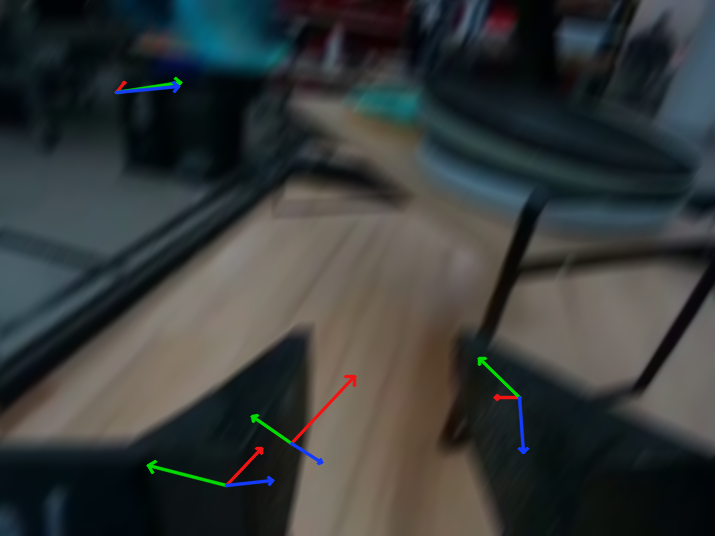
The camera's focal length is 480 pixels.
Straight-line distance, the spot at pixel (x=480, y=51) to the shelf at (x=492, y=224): 230.8 cm.
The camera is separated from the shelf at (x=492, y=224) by 28.9 cm.
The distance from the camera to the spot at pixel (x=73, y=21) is 307.1 cm.
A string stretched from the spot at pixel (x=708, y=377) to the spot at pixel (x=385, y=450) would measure 32.7 cm.
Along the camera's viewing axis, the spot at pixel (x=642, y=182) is 27.9 cm out.
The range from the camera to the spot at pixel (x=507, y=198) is 29.7 cm.
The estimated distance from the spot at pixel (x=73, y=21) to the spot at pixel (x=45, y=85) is 48.1 cm.
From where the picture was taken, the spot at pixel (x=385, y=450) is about 31.8 cm away.
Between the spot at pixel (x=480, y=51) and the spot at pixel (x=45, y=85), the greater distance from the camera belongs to the spot at pixel (x=45, y=85).
